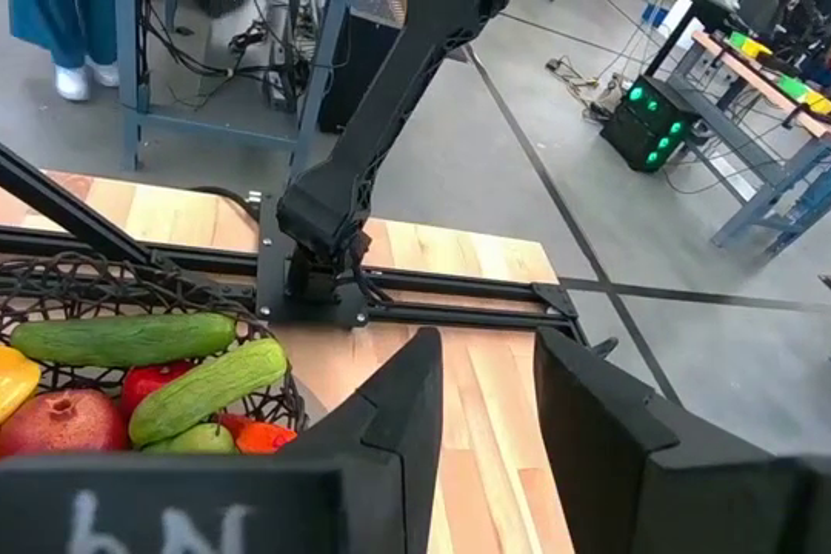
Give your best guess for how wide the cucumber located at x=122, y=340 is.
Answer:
Maybe 0.041 m.
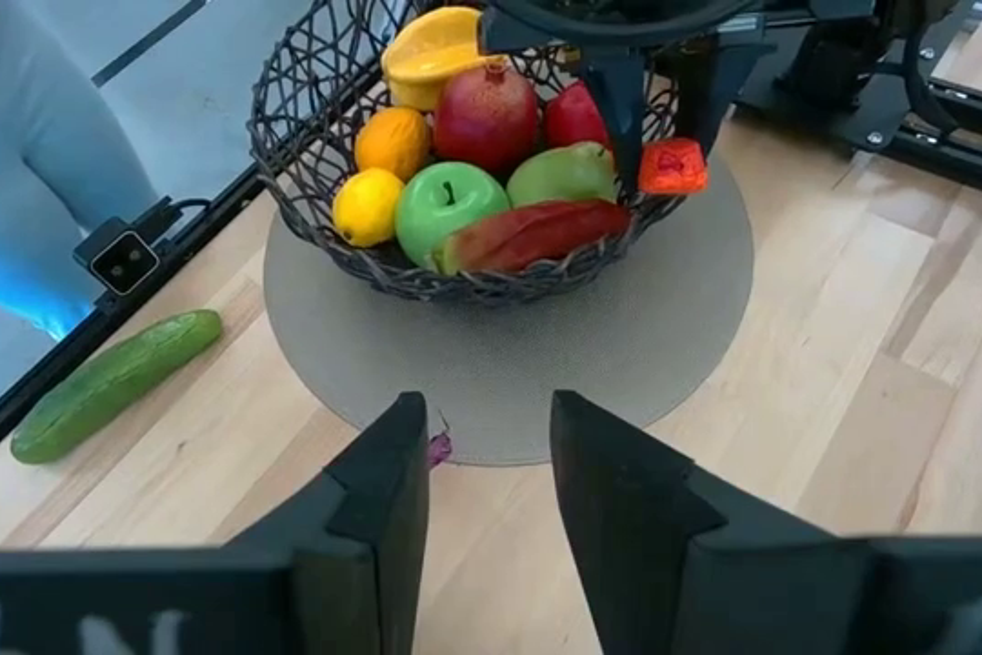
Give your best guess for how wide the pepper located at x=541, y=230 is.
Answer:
Maybe 0.034 m.
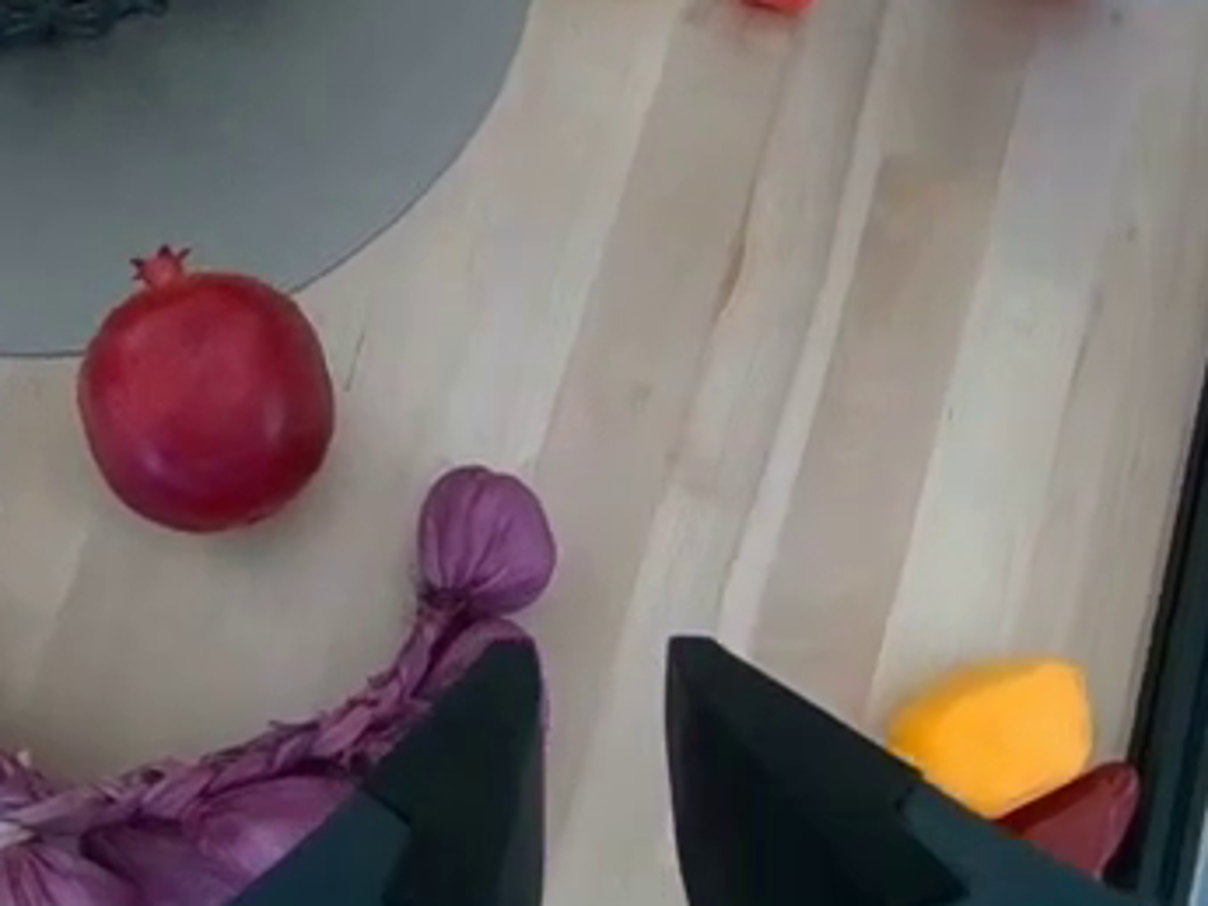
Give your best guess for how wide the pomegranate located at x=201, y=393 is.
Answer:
Maybe 0.078 m.
